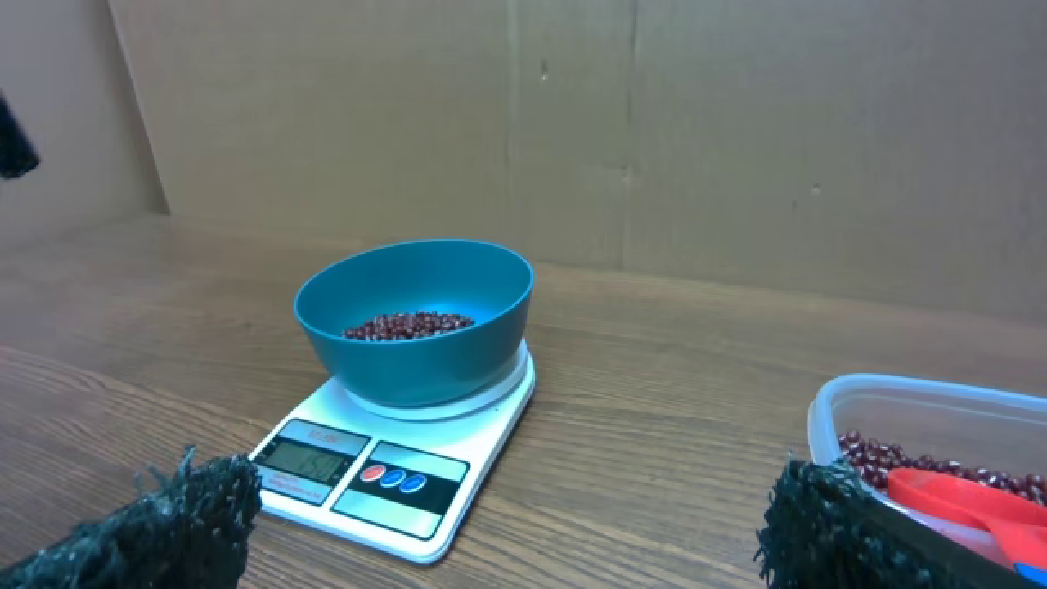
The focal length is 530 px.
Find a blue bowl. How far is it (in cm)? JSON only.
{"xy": [463, 277], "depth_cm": 45.3}
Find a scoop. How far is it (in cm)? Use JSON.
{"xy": [951, 498], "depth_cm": 23.6}
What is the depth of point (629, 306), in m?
0.558
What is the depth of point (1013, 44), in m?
0.436
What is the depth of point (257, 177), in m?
0.823
